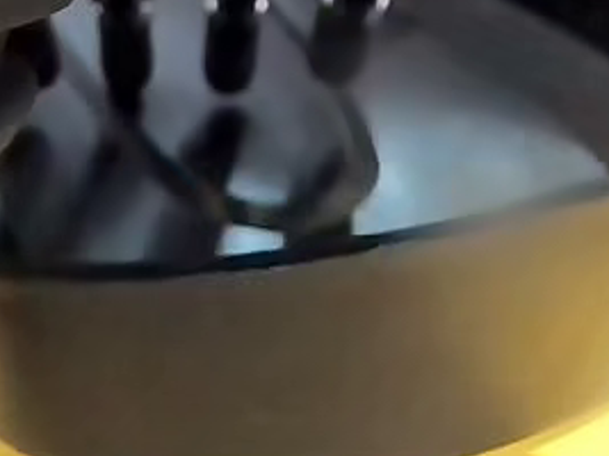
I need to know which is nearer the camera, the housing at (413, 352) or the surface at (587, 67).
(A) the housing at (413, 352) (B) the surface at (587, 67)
(A)
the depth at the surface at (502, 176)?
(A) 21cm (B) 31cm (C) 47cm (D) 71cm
(A)
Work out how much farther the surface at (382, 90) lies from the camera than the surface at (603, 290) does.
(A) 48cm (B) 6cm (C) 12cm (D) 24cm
(C)
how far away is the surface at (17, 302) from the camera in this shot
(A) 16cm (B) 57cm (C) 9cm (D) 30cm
(C)
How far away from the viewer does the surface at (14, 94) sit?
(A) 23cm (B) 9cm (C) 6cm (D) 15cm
(C)
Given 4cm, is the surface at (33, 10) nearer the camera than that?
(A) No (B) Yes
(A)
